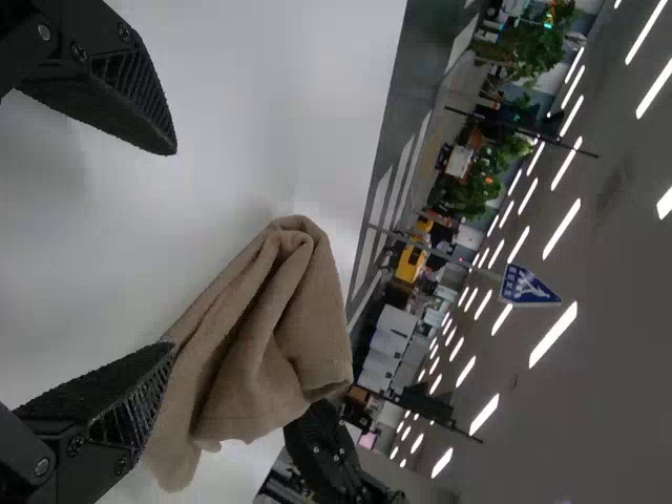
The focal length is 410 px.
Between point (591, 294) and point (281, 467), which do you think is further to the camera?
point (591, 294)

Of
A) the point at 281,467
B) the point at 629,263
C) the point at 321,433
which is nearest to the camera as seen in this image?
the point at 321,433

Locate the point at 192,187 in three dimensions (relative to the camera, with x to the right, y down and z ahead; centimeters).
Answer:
(-9.1, -3.9, 26.3)

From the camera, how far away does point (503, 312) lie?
8136 millimetres

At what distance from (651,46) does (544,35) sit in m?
2.247

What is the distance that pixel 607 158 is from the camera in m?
5.970

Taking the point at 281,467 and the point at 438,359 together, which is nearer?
the point at 281,467

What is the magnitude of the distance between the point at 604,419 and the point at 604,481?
1.642ft

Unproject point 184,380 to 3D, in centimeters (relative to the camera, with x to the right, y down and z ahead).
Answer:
(-11.3, 9.9, 30.7)

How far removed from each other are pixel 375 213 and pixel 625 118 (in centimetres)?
400.5

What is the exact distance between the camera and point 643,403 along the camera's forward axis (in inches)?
121.47

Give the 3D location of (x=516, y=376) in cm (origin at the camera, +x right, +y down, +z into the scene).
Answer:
(266.4, 189.6, 604.3)

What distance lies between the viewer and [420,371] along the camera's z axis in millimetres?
10685

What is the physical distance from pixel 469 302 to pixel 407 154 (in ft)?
17.013

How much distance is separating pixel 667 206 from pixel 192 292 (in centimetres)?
466.9

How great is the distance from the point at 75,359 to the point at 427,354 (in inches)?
433.22

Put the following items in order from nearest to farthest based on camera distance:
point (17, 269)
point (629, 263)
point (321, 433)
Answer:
point (17, 269), point (321, 433), point (629, 263)

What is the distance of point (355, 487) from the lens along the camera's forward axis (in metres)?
0.369

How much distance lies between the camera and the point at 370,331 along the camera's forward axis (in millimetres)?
9231

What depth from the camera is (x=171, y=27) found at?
0.647 ft

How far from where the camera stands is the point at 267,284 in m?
0.365

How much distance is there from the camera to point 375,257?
697.9 centimetres

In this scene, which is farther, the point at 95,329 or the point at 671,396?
the point at 671,396
